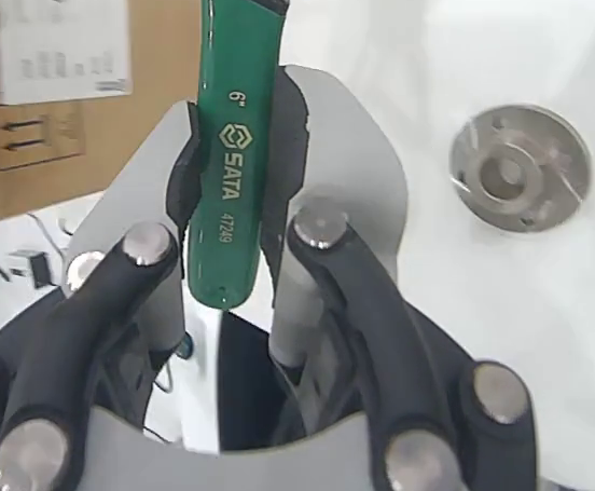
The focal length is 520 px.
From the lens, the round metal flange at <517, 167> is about 21.5 centimetres away.
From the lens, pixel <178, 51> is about 30.5 centimetres away.
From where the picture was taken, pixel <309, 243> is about 8.6 centimetres away.
